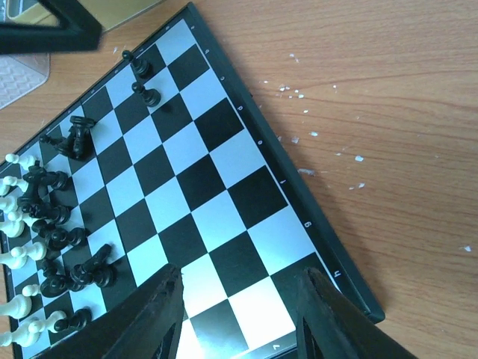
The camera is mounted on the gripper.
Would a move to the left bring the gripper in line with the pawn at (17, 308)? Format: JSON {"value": true}
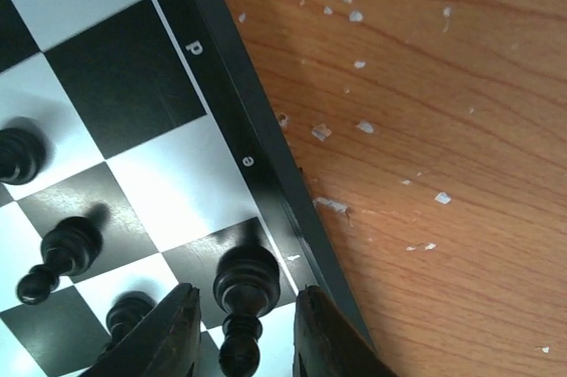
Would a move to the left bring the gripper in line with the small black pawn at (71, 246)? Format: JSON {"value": true}
